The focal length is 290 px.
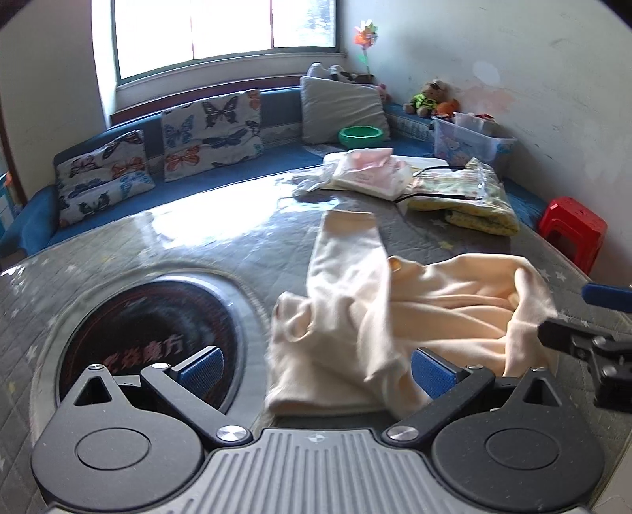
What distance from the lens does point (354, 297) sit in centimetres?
25.8

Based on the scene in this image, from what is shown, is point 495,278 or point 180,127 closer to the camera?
point 495,278

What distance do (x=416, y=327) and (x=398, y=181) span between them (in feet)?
0.942

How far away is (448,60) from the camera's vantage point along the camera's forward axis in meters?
1.371

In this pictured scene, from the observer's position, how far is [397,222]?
1.384ft

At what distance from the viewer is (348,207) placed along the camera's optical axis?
455mm

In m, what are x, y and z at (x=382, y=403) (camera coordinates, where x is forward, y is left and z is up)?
(0.209, -0.049, -0.099)

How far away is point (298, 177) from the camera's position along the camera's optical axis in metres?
0.534

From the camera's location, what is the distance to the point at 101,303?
0.307 m

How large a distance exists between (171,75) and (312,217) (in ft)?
7.543

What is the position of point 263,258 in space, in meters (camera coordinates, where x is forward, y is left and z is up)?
(0.363, 0.068, 0.022)

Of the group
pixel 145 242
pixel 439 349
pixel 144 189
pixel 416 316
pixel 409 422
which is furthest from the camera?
pixel 144 189

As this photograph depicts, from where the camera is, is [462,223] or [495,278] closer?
[495,278]

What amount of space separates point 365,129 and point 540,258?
157.1 cm

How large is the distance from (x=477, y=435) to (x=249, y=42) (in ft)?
9.499

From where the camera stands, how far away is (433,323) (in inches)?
9.77

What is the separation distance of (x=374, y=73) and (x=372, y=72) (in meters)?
0.033

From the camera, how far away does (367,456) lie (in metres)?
0.052

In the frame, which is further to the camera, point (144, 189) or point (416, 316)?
point (144, 189)

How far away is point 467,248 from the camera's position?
0.373 m

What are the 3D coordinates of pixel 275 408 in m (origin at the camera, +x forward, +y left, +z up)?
(0.204, 0.033, -0.100)

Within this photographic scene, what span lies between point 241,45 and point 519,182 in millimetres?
2428

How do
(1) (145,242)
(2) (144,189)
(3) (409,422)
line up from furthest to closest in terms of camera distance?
(2) (144,189)
(1) (145,242)
(3) (409,422)
